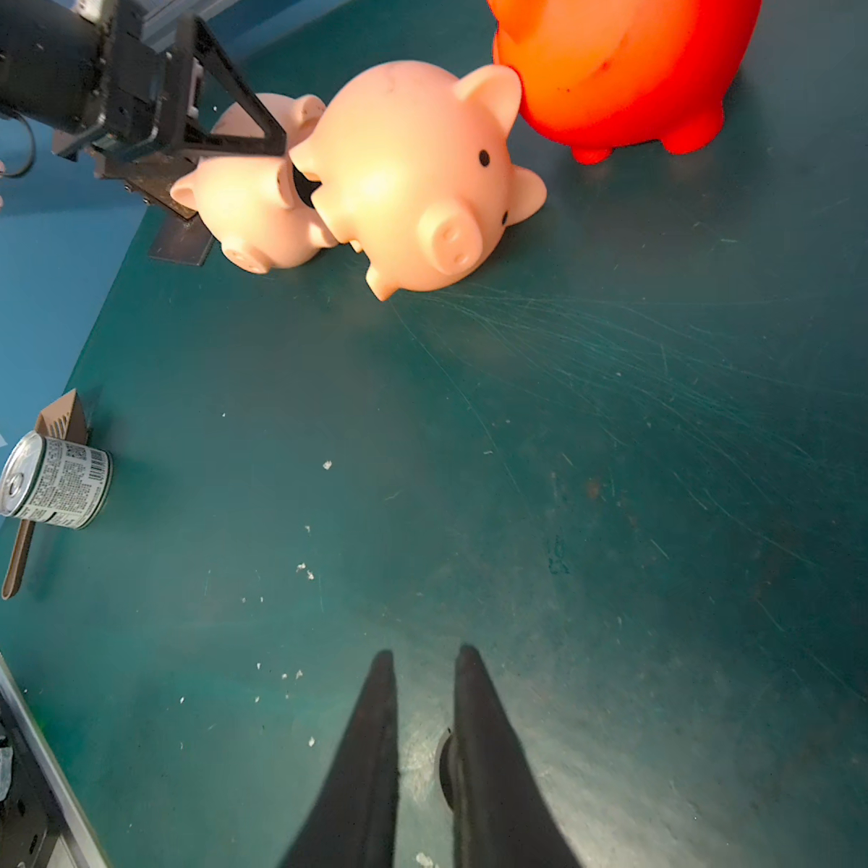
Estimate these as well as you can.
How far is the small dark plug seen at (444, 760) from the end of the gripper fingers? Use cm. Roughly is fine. Approximately 15 cm
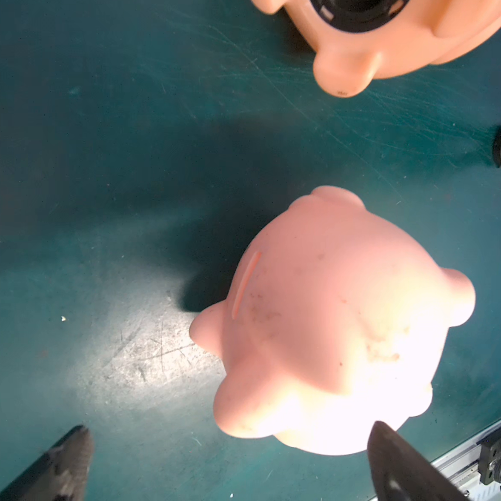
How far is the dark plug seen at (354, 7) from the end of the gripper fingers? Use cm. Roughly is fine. Approximately 16 cm
